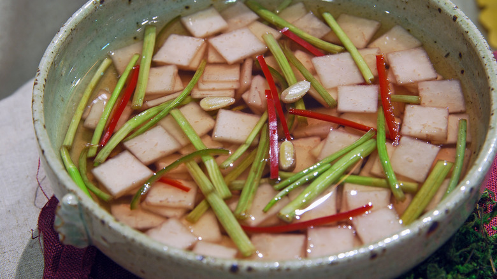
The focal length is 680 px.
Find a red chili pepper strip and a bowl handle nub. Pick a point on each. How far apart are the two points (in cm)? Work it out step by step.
Red chili pepper strip: pixel (310, 221), depth ~ 28.7 cm
Bowl handle nub: pixel (71, 222), depth ~ 26.5 cm
Gap in the image plane ~ 9.6 cm
Depth gap = 28.7 - 26.5 = 2.2 cm
Distance = sqrt(gap in the image plane**2 + depth gap**2) = sqrt(9.6**2 + 2.2**2) = 9.8 cm
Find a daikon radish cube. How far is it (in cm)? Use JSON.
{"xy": [122, 173], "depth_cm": 30.4}
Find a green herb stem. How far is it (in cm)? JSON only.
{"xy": [111, 106], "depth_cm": 33.1}
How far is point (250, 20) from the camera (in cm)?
37.4
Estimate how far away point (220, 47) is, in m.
0.352
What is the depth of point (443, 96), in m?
0.329
